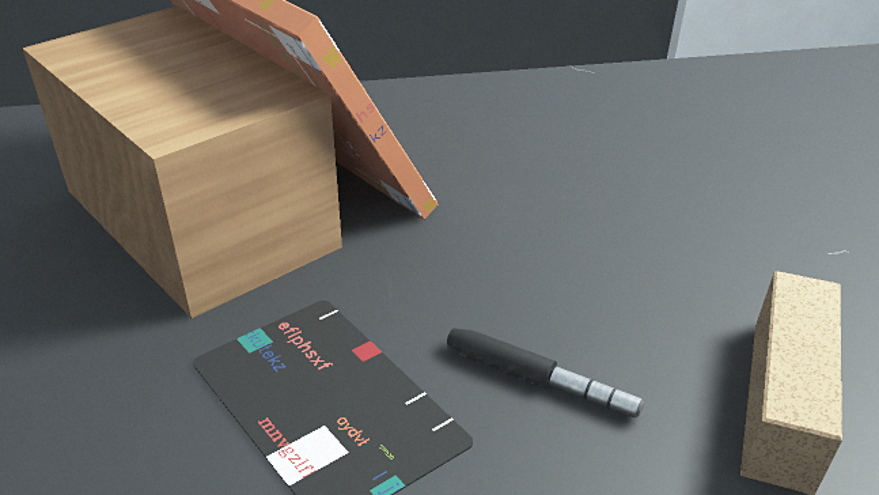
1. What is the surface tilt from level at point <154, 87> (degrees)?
0°
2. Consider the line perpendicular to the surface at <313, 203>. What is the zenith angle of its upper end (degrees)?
90°
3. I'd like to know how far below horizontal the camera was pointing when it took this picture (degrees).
36°
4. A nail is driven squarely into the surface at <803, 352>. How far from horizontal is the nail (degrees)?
90°
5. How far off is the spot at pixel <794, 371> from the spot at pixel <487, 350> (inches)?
4 inches
